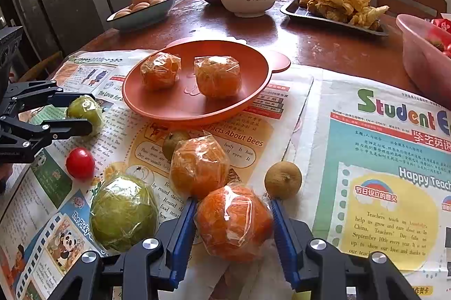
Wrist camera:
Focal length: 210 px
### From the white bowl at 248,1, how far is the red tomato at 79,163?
Around 351 mm

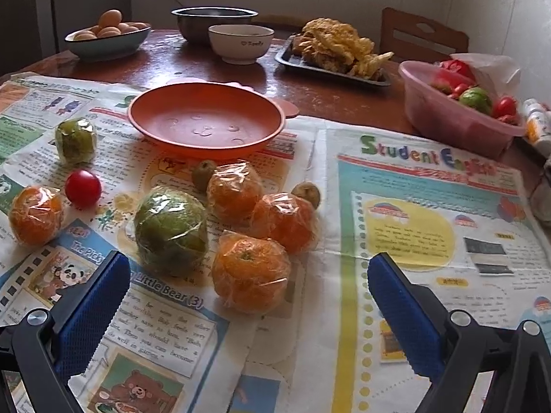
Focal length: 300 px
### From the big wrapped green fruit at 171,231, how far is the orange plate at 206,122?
Around 178 mm

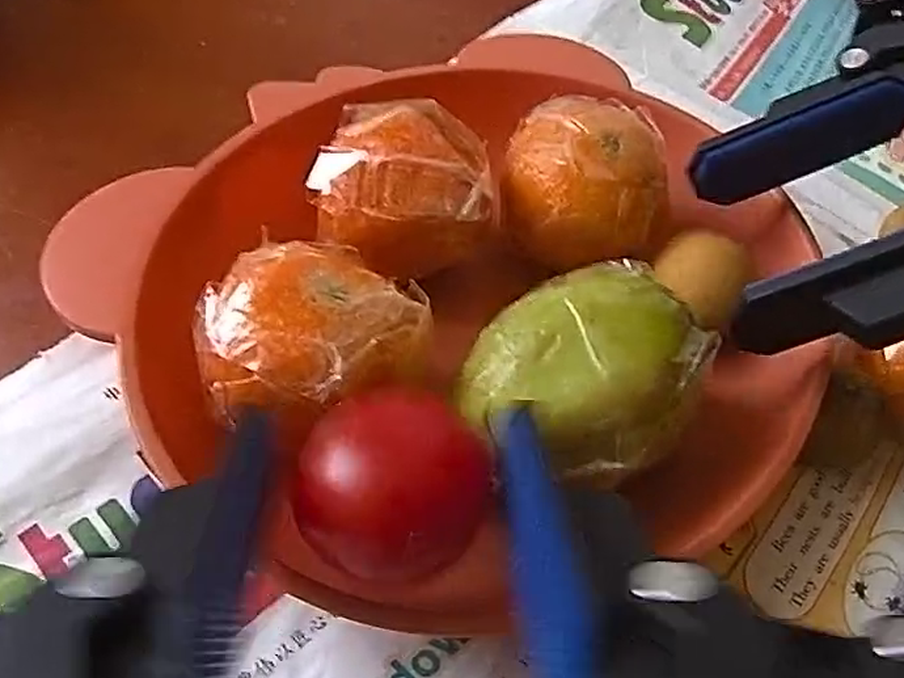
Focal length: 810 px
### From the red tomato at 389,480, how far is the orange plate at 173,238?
Around 81 mm

